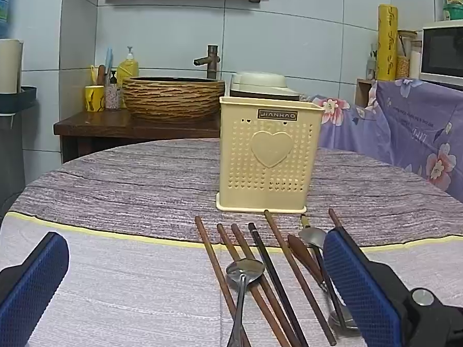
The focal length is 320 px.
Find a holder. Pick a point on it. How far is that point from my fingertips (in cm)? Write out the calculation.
Where the fingertips would meet: at (194, 224), depth ≈ 13.1 cm
Holder: at (266, 162), depth ≈ 42.4 cm
Forward = object depth − fingertip depth = 42.4 − 13.1 = 29.3 cm
Right of the fingertips ≈ 9.8 cm
Down from the fingertips ≈ -0.7 cm
Total distance = √(forward² + right² + down²) = √(29.3² + 9.8² + (-0.7)²) = 30.9 cm
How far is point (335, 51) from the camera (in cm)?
141.3
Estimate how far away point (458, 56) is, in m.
0.804
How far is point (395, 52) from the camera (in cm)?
118.9
